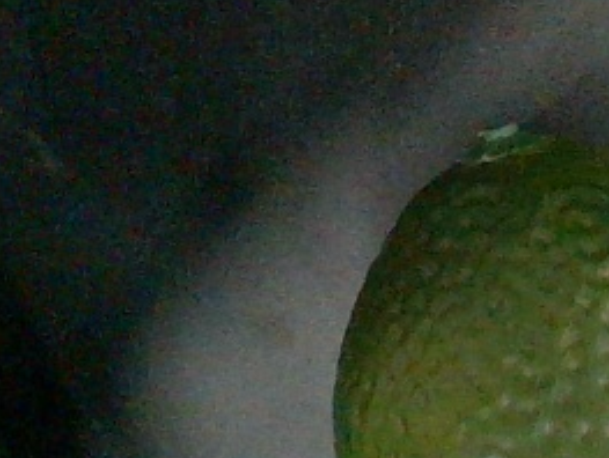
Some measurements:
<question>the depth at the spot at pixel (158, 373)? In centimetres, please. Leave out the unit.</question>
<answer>15.3</answer>
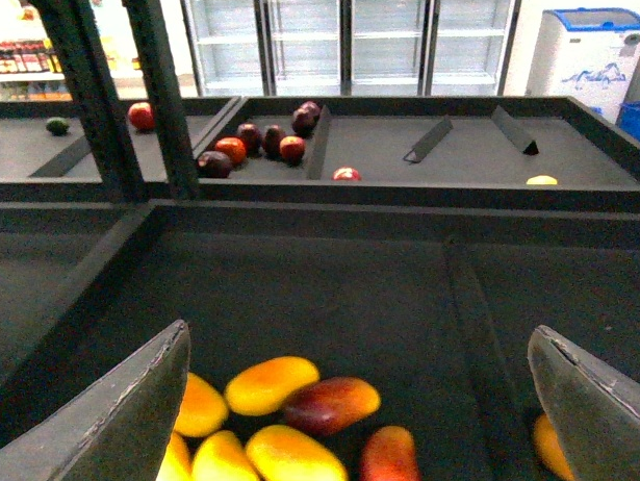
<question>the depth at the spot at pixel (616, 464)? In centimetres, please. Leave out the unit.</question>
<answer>7.3</answer>
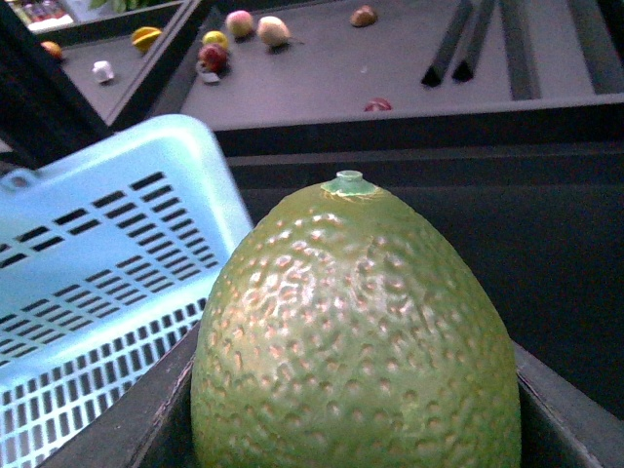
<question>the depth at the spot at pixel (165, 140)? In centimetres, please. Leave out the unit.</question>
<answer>25.1</answer>
